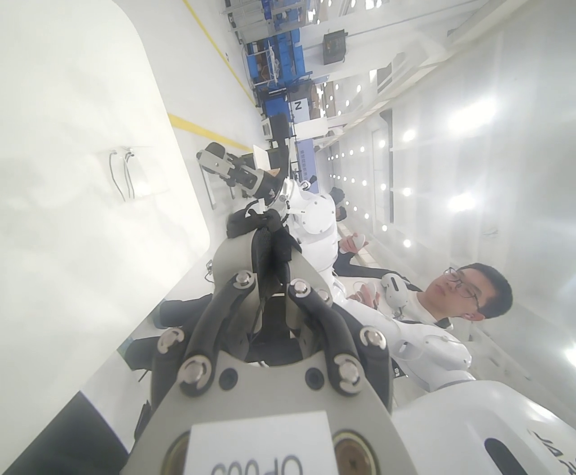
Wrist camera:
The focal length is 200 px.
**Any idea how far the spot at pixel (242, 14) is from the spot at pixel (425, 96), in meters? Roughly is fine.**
4.2

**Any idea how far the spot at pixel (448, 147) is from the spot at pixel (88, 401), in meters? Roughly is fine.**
5.9

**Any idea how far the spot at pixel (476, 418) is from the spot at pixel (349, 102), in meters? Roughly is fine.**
7.6

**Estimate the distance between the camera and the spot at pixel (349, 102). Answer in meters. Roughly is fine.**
6.2

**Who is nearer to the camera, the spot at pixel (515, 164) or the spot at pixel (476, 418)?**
spot at pixel (476, 418)

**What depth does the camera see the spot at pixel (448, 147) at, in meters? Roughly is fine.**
4.2

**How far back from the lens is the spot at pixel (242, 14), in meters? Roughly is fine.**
4.0

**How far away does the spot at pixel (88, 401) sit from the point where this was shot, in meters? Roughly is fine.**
0.5

